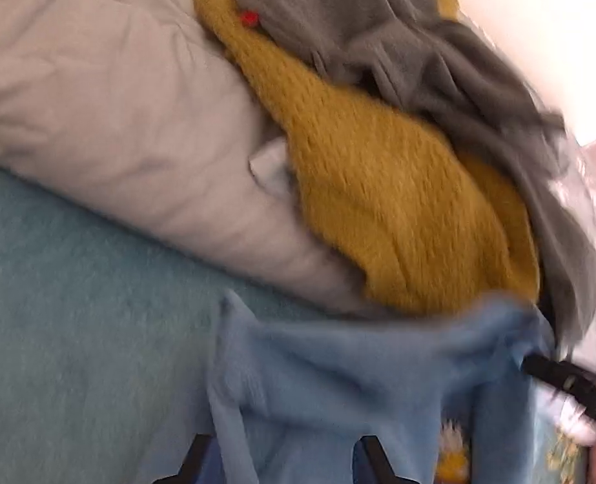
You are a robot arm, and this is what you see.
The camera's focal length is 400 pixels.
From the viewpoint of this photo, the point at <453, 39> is 257 millimetres away.
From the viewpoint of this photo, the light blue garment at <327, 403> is 191 millimetres away.
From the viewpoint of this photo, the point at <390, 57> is 231 millimetres away.
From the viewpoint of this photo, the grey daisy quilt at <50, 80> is 162 millimetres away.
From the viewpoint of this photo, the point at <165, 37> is 220 millimetres away.
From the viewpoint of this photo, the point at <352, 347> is 192 millimetres away.
